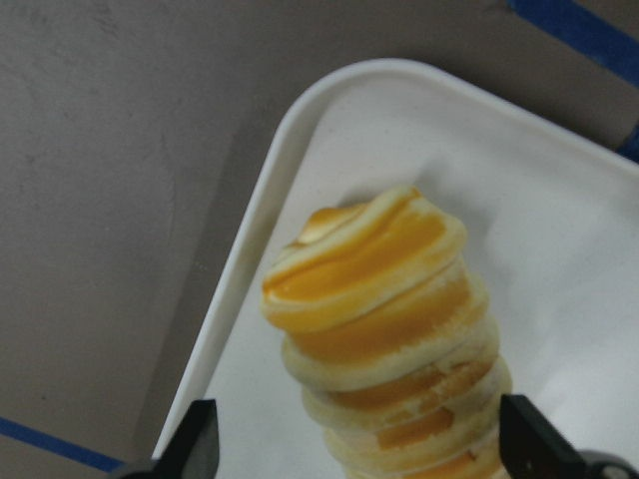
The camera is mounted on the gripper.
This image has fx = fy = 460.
- Give me the range from the camera to the spot at pixel (85, 449).
- ~209 millimetres
- From where this photo was taken, how far away is the spot at pixel (224, 208)?
- ~159 millimetres
- Estimate how far from the lens the spot at pixel (84, 138) is.
- ~150 millimetres
- I want to know how far the spot at pixel (517, 20) is from the camera.
- ~131 millimetres
- Which has more distance from the camera: the spot at pixel (339, 151) or the spot at pixel (541, 374)?
- the spot at pixel (541, 374)
